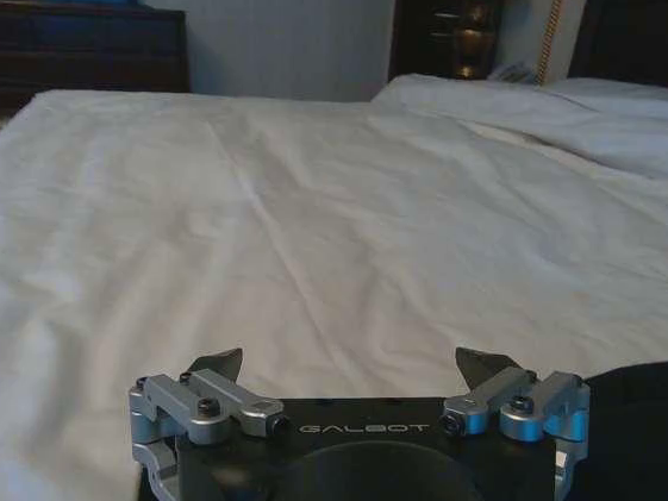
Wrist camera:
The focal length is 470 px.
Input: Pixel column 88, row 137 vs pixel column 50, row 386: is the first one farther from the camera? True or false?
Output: True
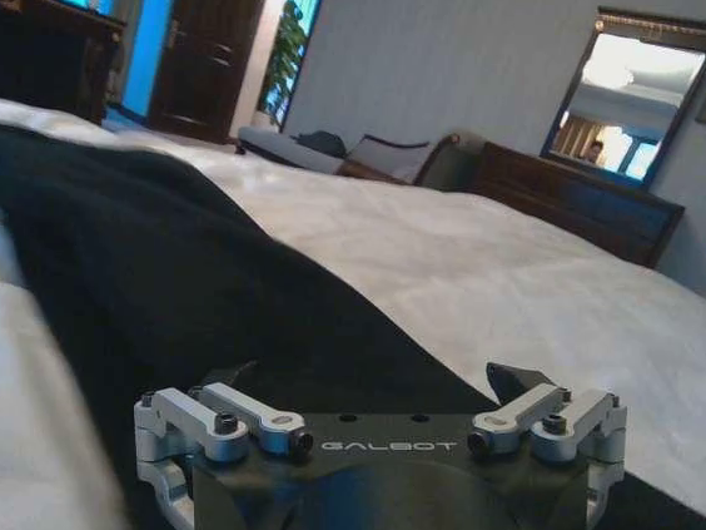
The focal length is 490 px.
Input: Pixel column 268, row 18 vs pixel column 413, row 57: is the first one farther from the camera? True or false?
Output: True
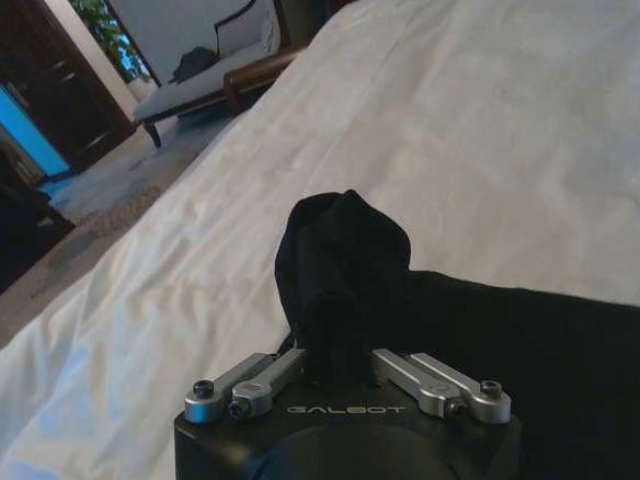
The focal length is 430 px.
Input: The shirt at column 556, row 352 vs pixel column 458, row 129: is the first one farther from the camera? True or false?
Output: False
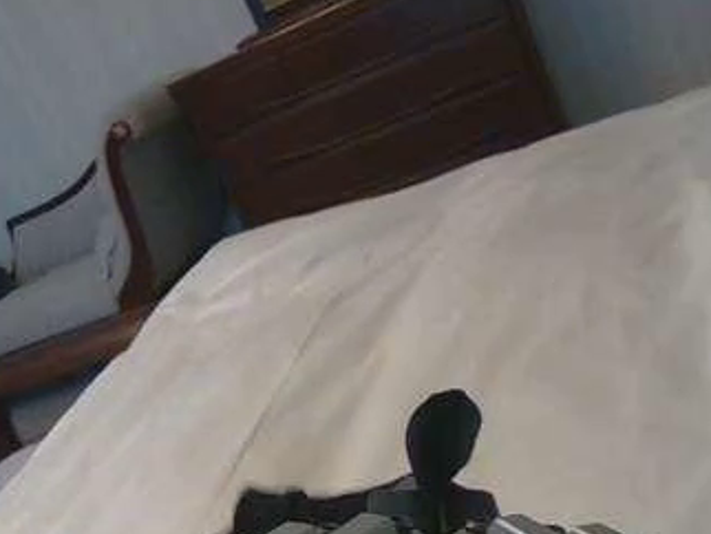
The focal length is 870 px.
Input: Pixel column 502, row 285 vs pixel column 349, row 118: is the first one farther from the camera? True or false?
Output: False
